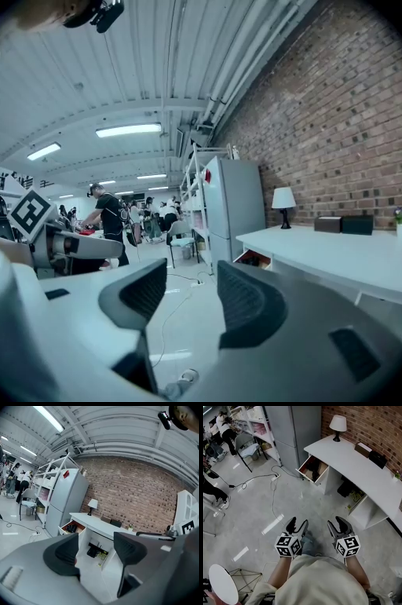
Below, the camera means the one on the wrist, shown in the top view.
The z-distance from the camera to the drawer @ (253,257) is 33.6 in.
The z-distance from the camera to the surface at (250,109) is 53.2 in.
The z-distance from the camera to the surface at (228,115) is 74.8 in.
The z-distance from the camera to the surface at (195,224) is 97.7 in.
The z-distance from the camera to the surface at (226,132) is 81.2 in.
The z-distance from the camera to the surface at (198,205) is 78.7 in.
